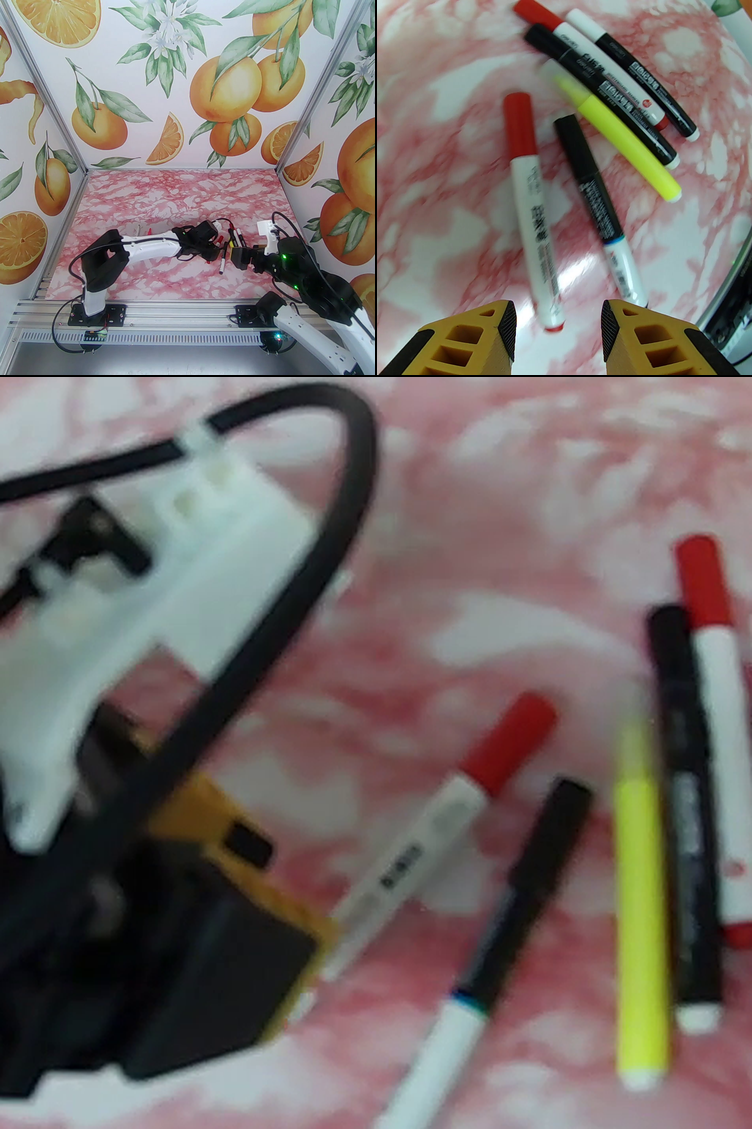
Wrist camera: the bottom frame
**Question:** How much farther than point (x=7, y=1088) is point (x=428, y=970) from the camera?
[A] 24 cm
[B] 12 cm
**Answer:** B

**Question:** How much farther than point (x=160, y=1035) is point (x=501, y=850) from the camera?
[A] 17 cm
[B] 11 cm
[C] 5 cm
[D] 8 cm
**Answer:** B

**Question:** How much farther than point (x=623, y=621) is point (x=192, y=414) from the camera?
[A] 3 cm
[B] 9 cm
[C] 5 cm
**Answer:** B

**Question:** 10 cm: is the pens located at (x=644, y=913) farther than that from the camera?
[A] No
[B] Yes
**Answer:** B

**Question:** How far do you reckon the pens located at (x=644, y=913) is from point (x=501, y=850)?
[A] 9 cm
[B] 15 cm
[C] 24 cm
[D] 6 cm
**Answer:** D

